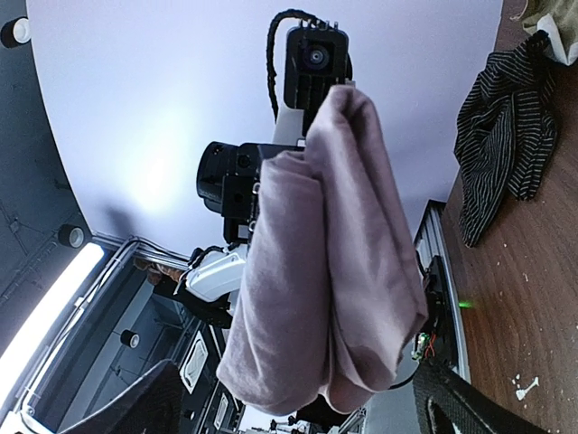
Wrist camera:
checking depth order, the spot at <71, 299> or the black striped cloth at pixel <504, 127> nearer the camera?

The black striped cloth at pixel <504, 127>.

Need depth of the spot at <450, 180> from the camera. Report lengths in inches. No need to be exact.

20 in.

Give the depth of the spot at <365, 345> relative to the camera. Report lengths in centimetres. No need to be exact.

9 cm.

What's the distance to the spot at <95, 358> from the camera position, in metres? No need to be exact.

2.47 m.

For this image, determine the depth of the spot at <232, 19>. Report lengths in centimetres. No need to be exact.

39 cm.

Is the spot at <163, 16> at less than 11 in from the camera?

No.

